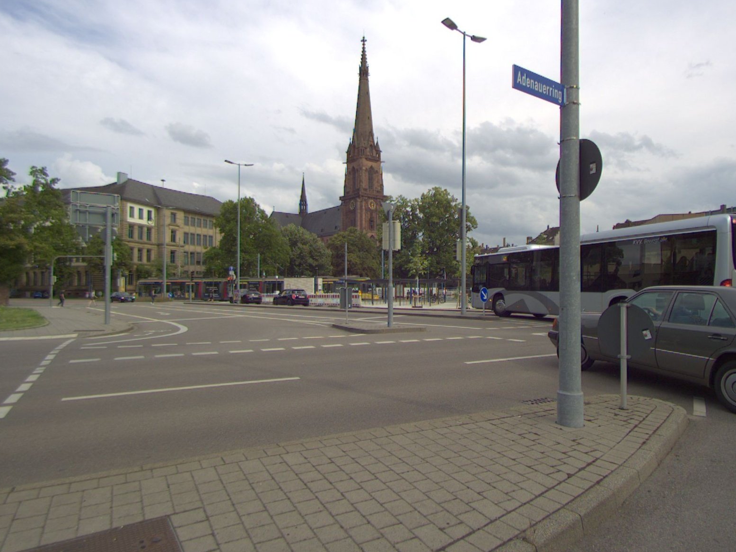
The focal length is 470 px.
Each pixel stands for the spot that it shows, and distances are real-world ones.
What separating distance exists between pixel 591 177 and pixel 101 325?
17.3 meters

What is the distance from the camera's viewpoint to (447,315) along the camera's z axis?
19.3 m

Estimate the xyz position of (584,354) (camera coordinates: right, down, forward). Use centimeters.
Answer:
(367, 129, 778)

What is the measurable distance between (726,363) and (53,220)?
63.8 m

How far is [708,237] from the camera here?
13.6 meters

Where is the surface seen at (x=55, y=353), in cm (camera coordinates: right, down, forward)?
(-587, 140, 893)

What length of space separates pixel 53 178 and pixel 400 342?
2378 inches

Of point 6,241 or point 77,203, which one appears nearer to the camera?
point 77,203

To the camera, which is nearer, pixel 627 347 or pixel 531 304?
pixel 627 347

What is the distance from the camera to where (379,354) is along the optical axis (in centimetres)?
900

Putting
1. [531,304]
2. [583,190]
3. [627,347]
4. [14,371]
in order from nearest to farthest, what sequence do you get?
[583,190] < [627,347] < [14,371] < [531,304]

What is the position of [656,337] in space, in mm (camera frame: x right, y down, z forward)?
(4068, 836, 6442)

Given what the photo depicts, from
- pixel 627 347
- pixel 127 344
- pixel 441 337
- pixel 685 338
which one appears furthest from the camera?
pixel 441 337

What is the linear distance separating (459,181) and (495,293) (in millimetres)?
5251

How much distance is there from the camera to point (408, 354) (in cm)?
895

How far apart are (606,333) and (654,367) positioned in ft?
6.00

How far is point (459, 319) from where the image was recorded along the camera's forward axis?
17631 mm

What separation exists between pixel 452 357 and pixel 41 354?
758 cm

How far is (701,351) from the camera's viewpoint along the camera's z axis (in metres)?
5.64

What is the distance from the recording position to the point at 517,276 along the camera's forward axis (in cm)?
2108

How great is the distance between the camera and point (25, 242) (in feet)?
167

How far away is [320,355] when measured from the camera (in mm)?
8934

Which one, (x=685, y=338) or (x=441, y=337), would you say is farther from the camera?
(x=441, y=337)
